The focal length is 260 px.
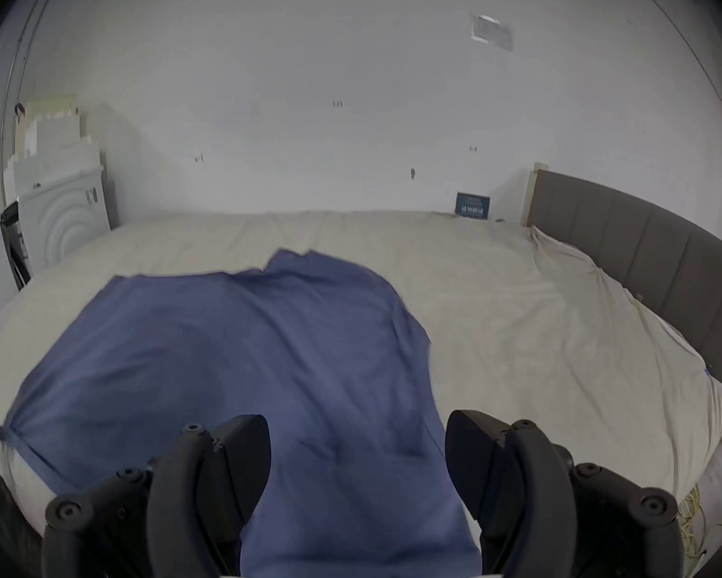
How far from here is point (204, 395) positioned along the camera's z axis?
24.9 cm

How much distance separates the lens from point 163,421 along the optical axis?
0.210 metres

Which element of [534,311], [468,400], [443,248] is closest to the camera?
[468,400]

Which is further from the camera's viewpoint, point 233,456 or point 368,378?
point 368,378

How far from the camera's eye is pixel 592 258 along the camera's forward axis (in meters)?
0.656

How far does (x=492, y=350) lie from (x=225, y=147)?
124.6 cm

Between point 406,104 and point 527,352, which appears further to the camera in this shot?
point 406,104

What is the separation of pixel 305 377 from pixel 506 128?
131.6cm

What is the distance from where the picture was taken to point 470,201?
1133mm

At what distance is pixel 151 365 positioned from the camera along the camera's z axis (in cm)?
26.9

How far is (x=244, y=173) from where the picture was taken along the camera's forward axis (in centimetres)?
102.8

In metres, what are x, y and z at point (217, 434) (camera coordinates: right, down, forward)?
(-0.053, 0.053, 0.077)

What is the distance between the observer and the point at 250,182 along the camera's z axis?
41.33 inches

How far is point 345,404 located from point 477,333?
0.240m

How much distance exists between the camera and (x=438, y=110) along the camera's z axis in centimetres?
92.8

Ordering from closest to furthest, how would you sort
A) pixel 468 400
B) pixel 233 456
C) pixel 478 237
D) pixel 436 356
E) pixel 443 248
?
1. pixel 233 456
2. pixel 468 400
3. pixel 436 356
4. pixel 443 248
5. pixel 478 237

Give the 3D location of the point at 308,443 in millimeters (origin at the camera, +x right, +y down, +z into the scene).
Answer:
(-53, 152, 226)

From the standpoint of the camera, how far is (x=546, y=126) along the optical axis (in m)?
0.924

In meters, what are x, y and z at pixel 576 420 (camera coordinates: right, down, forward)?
(0.283, 0.170, 0.235)

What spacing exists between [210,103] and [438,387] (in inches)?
53.01

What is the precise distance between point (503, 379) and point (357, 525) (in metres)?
0.253

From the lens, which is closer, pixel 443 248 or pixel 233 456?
pixel 233 456

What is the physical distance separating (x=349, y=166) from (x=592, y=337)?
3.424 feet
